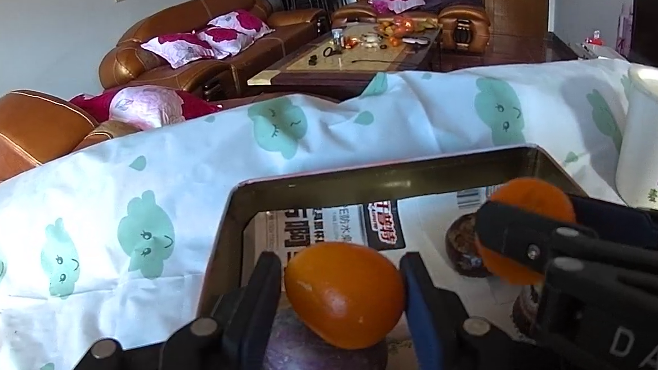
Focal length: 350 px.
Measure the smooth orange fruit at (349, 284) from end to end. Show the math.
Real size ≈ 3.2 cm
Edges: (310, 328), (379, 253)
Size in pixels = √((379 - 310)² + (328 - 253)²) = 102 px
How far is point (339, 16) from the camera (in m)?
3.215
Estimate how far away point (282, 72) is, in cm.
161.5
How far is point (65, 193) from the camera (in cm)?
21.6
